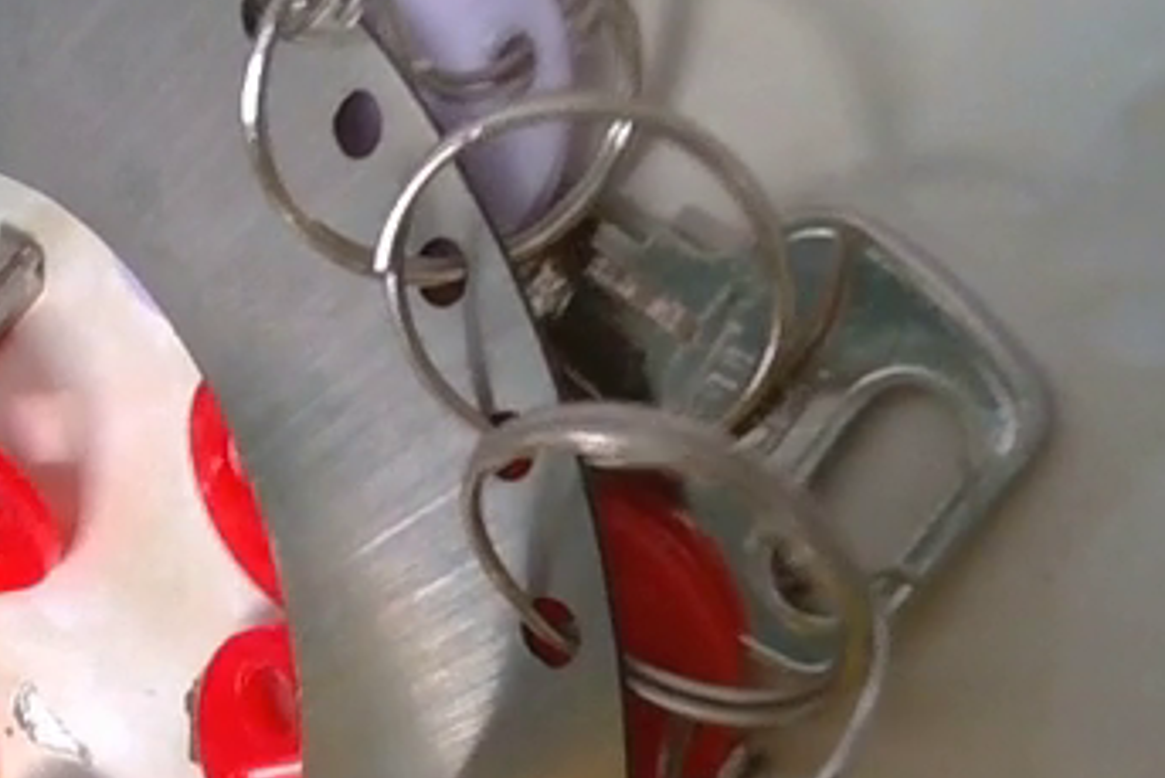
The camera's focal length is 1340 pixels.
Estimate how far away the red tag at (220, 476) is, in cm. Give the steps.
Physical size ≈ 1.6 cm
Edges: (192, 404), (268, 600)
Apparent size = √((268 - 192)² + (600 - 404)²) = 210 px
Distance = focal length · physical size / apparent size = 1340 · 1.6 / 210 = 10.2 cm
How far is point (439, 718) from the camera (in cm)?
8.4
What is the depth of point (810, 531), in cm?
7.0
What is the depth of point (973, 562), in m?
0.072
